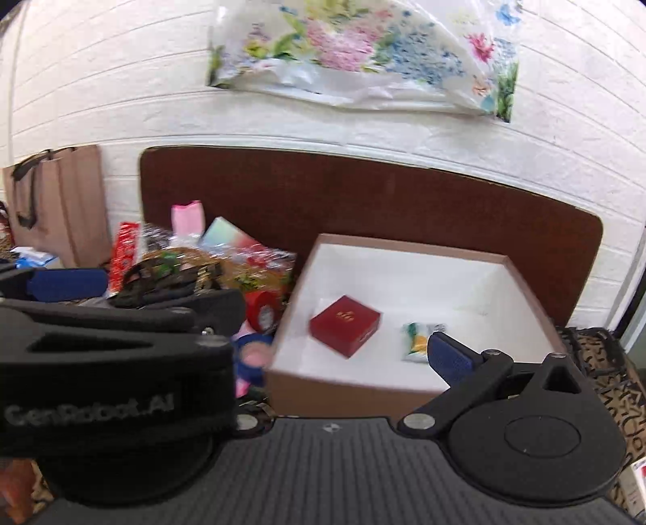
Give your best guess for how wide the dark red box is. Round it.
Approximately 8 centimeters.

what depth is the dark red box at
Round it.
Approximately 40 centimeters.

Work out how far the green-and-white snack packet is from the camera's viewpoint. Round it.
Approximately 39 centimeters.

